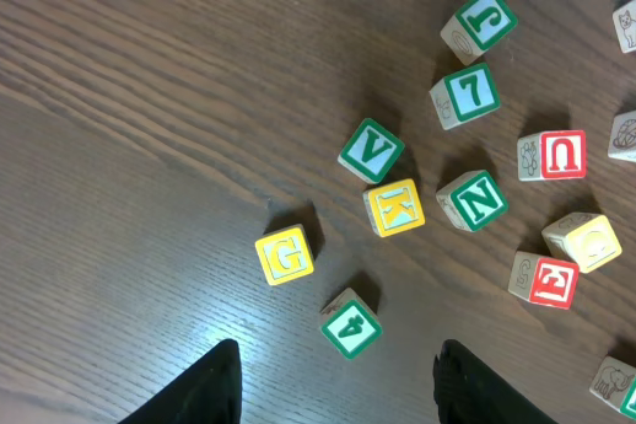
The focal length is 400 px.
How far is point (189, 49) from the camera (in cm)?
26.6
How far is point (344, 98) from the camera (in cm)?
27.3
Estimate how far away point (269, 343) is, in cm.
28.2
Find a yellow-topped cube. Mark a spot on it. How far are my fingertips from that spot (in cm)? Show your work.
Where the fingertips would meet: pixel (331, 363), depth ≈ 9.5 cm
Yellow-topped cube: pixel (281, 246), depth ≈ 24.8 cm
Ahead = object depth − fingertip depth = 24.8 − 9.5 = 15.3 cm
Right of the fingertips ≈ -3.2 cm
Down from the fingertips ≈ -1.9 cm
Total distance = √(ahead² + right² + down²) = √(15.3² + (-3.2)² + (-1.9)²) = 15.7 cm
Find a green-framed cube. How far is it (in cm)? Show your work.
Location: (372, 151)
Edges: (356, 173), (387, 130)
Apparent size = √((387 − 356)² + (173 − 130)²) = 53 px
True size ≈ 3.3 cm
Depth = focal length × true size ÷ apparent size = 400 × 3.3 ÷ 53 = 24.9 cm
